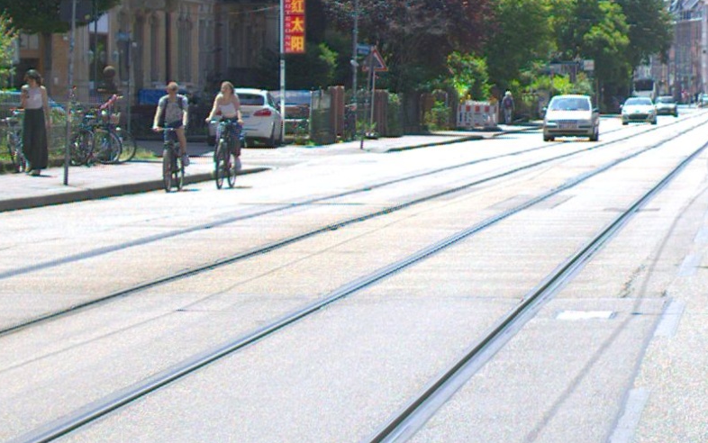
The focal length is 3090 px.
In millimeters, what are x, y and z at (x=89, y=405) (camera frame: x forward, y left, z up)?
(14489, 1234, -854)

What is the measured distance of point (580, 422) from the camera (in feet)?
44.8

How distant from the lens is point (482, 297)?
2144cm

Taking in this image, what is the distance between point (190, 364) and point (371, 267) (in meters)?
8.41

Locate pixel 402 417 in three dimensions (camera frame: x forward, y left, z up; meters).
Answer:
(13.99, -0.22, -0.88)

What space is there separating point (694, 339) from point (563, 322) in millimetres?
1555

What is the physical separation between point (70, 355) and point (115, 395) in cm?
219

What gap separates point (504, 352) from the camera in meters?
17.6

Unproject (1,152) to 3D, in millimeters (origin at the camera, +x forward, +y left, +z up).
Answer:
(50163, 5717, 1115)

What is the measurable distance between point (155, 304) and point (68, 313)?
2.59ft

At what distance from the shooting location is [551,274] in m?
24.0

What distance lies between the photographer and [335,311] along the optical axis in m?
20.3

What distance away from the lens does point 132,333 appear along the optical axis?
60.7 ft

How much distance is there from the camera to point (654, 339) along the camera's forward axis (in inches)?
707

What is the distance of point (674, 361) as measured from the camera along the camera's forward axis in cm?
1652

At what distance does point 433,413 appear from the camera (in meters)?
14.2
